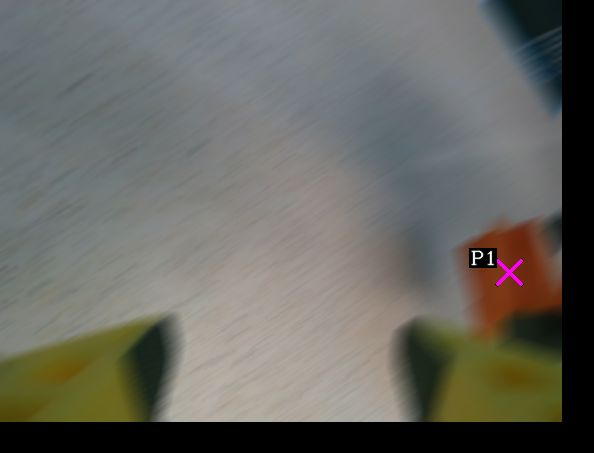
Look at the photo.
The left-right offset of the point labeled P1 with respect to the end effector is 0.167 meters right.
